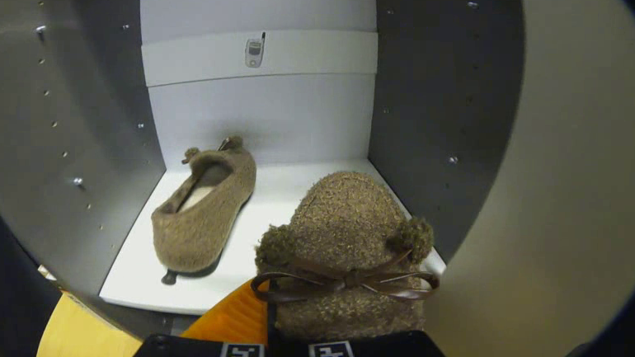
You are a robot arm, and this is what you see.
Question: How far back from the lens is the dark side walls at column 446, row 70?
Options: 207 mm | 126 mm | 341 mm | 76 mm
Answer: 207 mm

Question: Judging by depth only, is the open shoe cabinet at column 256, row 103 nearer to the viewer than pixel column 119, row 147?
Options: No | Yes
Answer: No

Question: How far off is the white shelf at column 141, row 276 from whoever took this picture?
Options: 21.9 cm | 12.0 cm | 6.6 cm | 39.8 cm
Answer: 21.9 cm

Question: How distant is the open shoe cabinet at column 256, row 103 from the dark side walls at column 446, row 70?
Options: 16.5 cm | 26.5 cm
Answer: 26.5 cm

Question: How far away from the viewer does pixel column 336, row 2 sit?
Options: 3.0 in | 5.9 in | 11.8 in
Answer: 11.8 in

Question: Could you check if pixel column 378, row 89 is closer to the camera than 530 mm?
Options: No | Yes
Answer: Yes

